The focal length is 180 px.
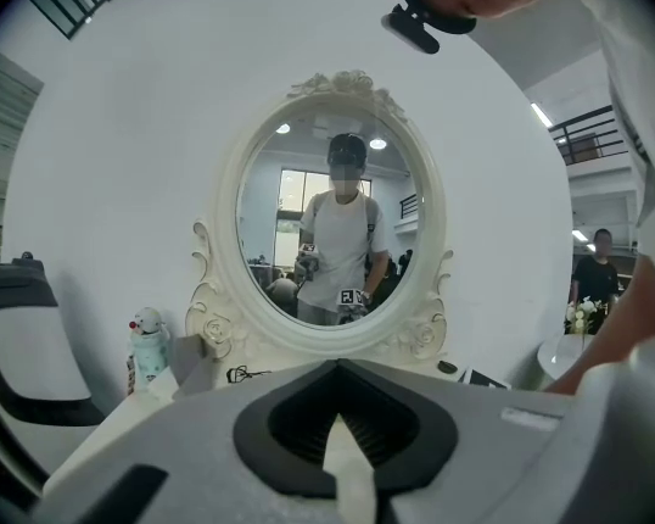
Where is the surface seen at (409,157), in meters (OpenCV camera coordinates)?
(0.217, -0.280, 0.434)

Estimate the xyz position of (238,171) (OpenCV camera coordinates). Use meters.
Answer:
(-0.193, -0.198, 0.358)

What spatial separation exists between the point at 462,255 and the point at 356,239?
0.328 meters

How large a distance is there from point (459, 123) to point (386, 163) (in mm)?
347

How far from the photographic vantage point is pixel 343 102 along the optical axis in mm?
393

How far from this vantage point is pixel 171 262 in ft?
1.124

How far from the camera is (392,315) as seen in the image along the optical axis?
41.5 cm

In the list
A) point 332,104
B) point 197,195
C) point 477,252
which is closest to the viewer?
point 197,195

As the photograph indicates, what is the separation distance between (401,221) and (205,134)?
0.522 metres

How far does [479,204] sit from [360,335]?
1.783 feet

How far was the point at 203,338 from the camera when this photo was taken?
0.352 m

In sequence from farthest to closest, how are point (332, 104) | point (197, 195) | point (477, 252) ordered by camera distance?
point (477, 252) > point (332, 104) > point (197, 195)

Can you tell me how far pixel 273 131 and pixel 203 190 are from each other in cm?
21.7

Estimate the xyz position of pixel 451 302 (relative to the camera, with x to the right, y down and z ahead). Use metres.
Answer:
(0.369, 0.119, 0.479)

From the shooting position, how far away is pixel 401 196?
45.4 centimetres

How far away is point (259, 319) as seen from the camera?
370 millimetres

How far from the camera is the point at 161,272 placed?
1.116 feet

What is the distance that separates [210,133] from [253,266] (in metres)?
0.330

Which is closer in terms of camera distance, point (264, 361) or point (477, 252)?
point (264, 361)

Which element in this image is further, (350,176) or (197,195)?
(350,176)

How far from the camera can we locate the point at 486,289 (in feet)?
1.645

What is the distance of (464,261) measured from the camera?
473 millimetres
